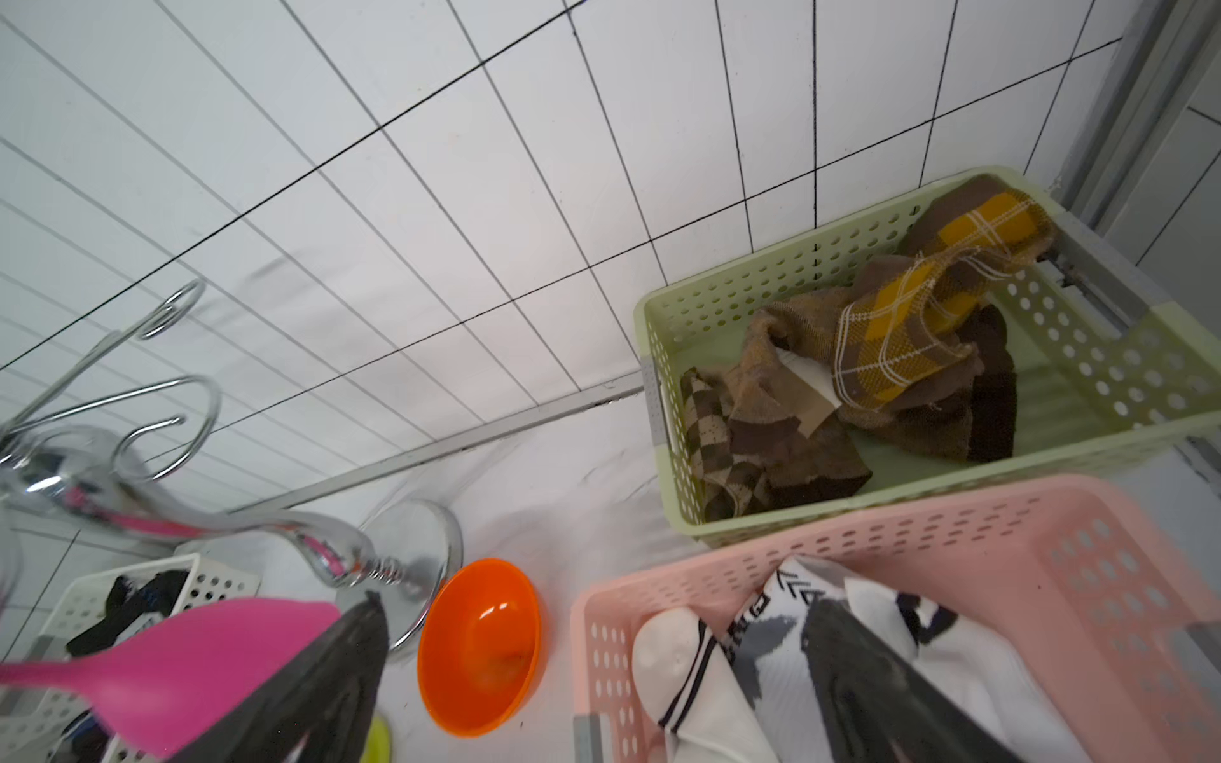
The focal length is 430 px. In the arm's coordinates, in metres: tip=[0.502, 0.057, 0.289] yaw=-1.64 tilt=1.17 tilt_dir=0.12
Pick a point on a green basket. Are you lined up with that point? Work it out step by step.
Green basket: at (1090, 397)
Going straight down, the gripper lands at: (742, 700)
Offset right in the image ≈ 0.253 m
Offset up in the image ≈ 0.153 m
Image right, in the arm's axes = (cos(yaw), sin(yaw)) = (cos(-1.64), sin(-1.64)) = (-0.069, -0.998)
Image up, in the arm's axes = (-sin(yaw), cos(yaw)) = (0.998, -0.069)
Move = offset right × image right + offset up × image up = 0.253 × (-0.069, -0.998) + 0.153 × (0.998, -0.069) = (0.135, -0.263) m
New position = tip + move = (0.502, 0.057) + (0.135, -0.263) = (0.637, -0.206) m
Length of the move = √(0.135² + (-0.263)²) = 0.296 m
Lined up (within 0.02 m)? 0.296 ≥ 0.02, so no
